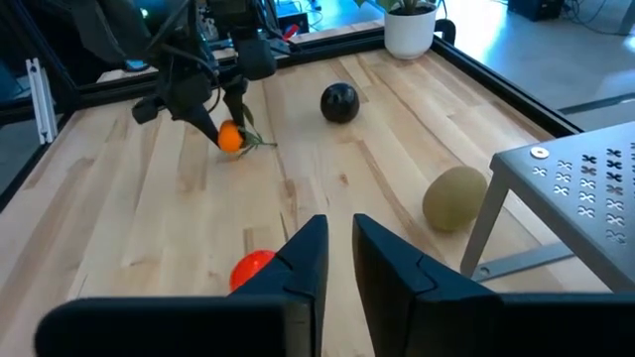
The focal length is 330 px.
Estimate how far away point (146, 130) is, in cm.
54.1
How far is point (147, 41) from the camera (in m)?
0.296
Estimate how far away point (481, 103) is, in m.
0.486
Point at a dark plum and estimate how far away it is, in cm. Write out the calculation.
Location: (338, 102)
Edges: (340, 82), (340, 123)
Span in the image = 123 - 82 = 41 px
True span ≈ 5.8 cm
Depth = focal length * true span / span in the image = 330 * 5.8 / 41 = 46.7 cm
